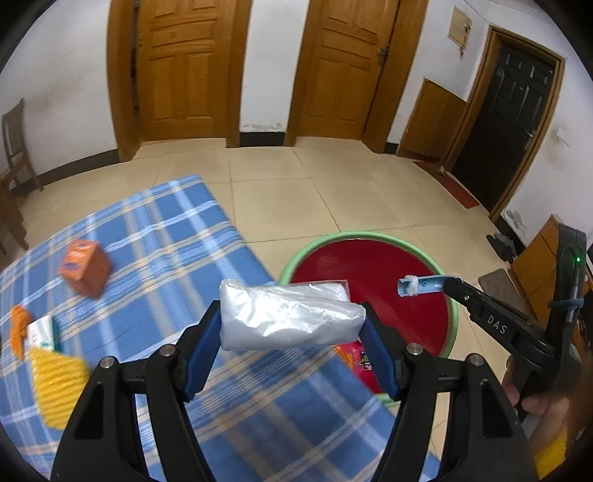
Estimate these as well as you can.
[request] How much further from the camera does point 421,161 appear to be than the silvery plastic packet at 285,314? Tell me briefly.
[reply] It's 201.0 cm farther away.
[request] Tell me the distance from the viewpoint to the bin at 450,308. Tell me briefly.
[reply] Somewhere near 24.8 cm.
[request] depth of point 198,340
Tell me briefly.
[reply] Maybe 8.0 cm.
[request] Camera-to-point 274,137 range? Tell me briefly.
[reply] Depth: 161.1 cm.
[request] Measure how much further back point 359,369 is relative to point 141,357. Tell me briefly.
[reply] Approximately 25.3 cm.
